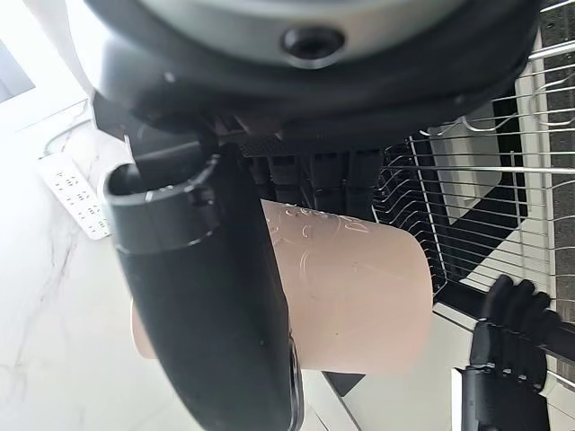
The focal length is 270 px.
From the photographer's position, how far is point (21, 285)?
2.158 feet

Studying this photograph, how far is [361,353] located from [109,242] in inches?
31.41

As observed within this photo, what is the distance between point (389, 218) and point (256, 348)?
424mm

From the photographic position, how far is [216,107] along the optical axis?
0.176 feet

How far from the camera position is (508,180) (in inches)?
21.70

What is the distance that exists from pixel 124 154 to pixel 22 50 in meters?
0.289

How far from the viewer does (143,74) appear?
0.048m

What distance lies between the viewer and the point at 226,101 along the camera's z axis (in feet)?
0.172

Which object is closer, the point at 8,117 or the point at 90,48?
the point at 90,48

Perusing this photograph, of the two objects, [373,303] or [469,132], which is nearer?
[373,303]

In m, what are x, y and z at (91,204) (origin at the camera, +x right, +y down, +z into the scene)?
(-0.495, -0.052, 0.677)

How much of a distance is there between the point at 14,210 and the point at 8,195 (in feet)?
0.122

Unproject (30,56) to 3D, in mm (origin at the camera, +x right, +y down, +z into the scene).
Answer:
(-577, -377, 587)

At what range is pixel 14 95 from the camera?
0.591 meters

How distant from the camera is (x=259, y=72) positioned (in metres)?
0.049

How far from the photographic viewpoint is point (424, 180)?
45.8cm

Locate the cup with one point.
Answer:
(359, 287)

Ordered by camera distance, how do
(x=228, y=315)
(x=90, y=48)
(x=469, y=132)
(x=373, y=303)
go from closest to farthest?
(x=90, y=48) < (x=228, y=315) < (x=373, y=303) < (x=469, y=132)
